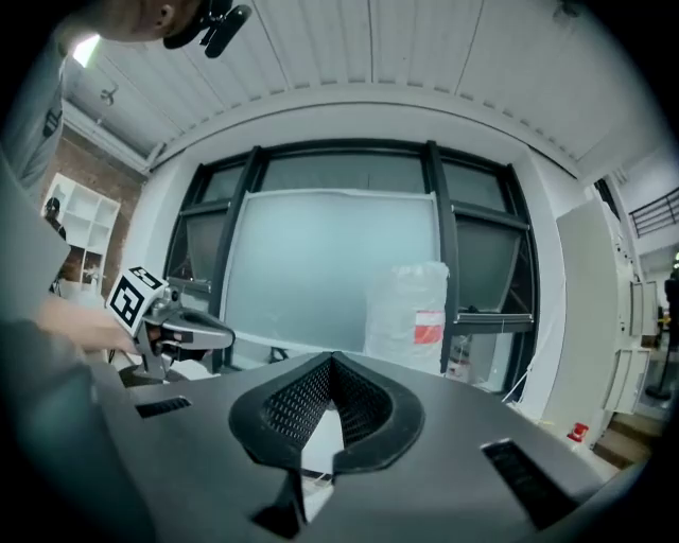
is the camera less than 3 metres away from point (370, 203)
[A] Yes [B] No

A

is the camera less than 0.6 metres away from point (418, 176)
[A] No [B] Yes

A

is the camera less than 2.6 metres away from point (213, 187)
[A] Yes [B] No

A

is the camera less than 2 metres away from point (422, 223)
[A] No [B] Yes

B

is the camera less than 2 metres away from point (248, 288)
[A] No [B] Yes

B

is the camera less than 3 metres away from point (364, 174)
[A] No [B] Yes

B

